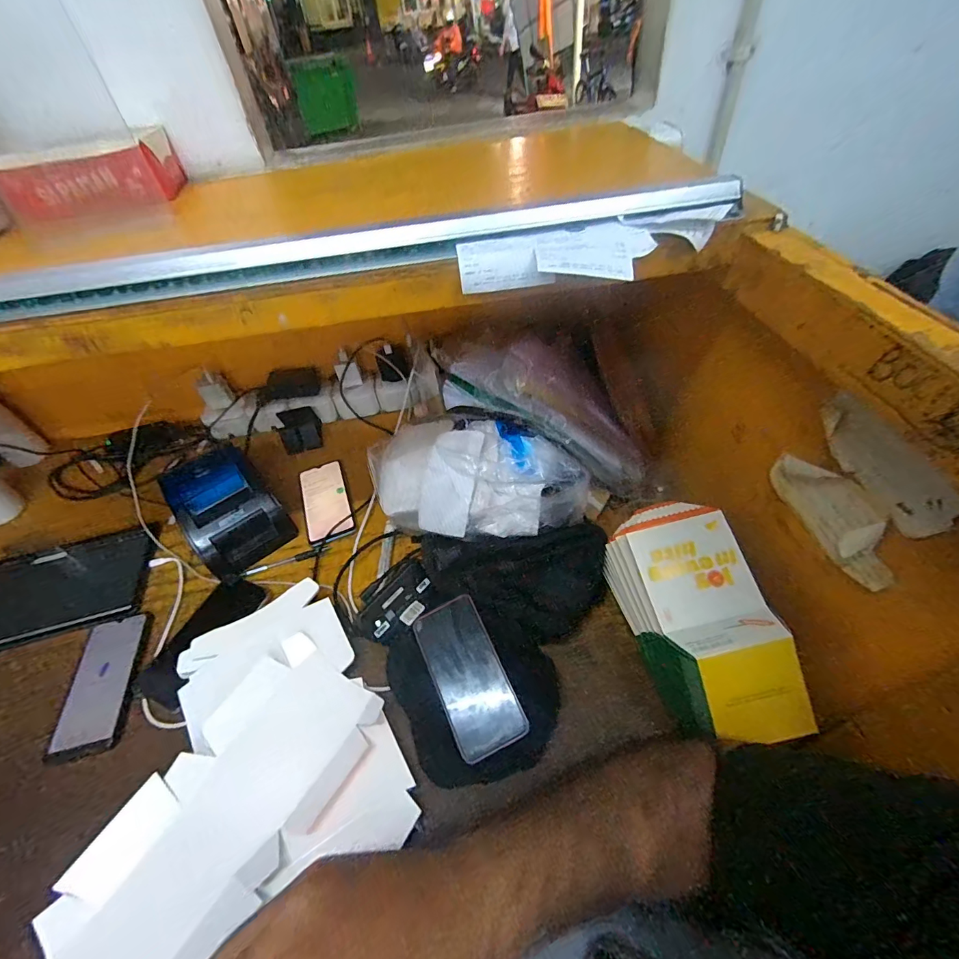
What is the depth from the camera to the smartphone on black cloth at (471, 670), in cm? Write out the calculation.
Edges: (433, 608), (499, 752)
True size parallel to the image plane ≈ 17.6 cm
Apparent size = √((499 − 433)² + (752 − 608)²) = 158 px
Focal length ≈ 450 px
Depth = focal length × true size ÷ apparent size = 450 × 17.6 ÷ 158 = 50.1 cm
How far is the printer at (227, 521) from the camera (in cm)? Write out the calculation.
Edges: (187, 460), (258, 562)
True size parallel to the image plane ≈ 18.3 cm
Apparent size = √((258 − 187)² + (562 − 460)²) = 124 px
Depth = focal length × true size ÷ apparent size = 450 × 18.3 ÷ 124 = 66.4 cm
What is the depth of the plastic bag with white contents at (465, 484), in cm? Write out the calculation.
Edges: (372, 477), (588, 477)
True size parallel to the image plane ≈ 28.0 cm
Apparent size = 588 − 372 = 216 px
Depth = focal length × true size ÷ apparent size = 450 × 28.0 ÷ 216 = 58.3 cm
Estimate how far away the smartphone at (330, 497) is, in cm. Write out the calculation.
Edges: (317, 467), (331, 539)
True size parallel to the image plane ≈ 11.9 cm
Apparent size = √((331 − 317)² + (539 − 467)²) = 73 px
Depth = focal length × true size ÷ apparent size = 450 × 11.9 ÷ 73 = 73.4 cm
